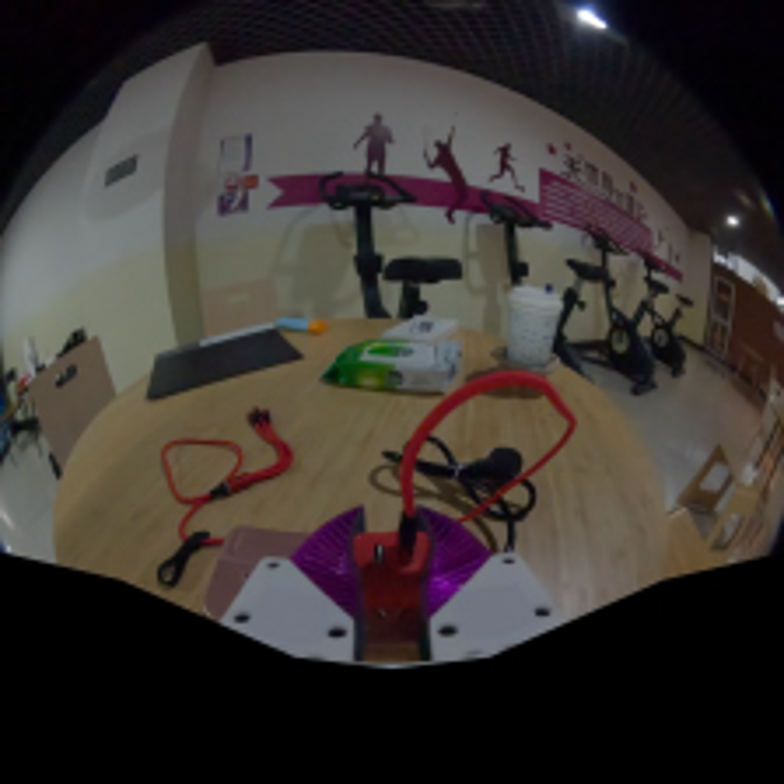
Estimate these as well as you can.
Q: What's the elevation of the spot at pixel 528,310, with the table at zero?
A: 12.4 centimetres
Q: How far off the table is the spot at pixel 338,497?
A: 0.0 centimetres
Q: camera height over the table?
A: 20.6 centimetres
